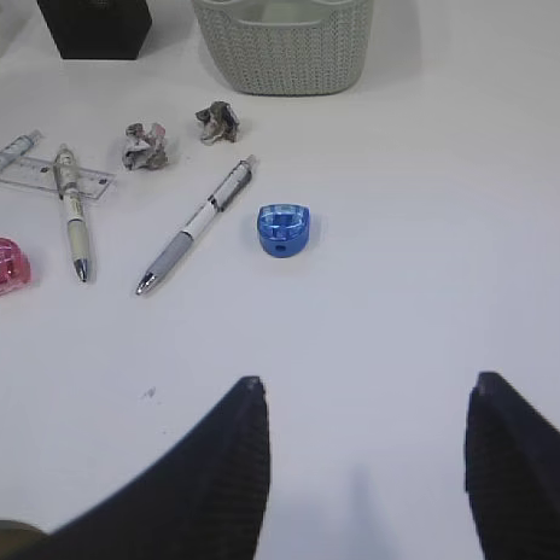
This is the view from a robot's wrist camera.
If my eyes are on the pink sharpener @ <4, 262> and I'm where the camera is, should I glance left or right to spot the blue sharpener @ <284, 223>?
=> right
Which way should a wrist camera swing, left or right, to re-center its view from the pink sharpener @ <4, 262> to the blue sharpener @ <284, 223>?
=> right
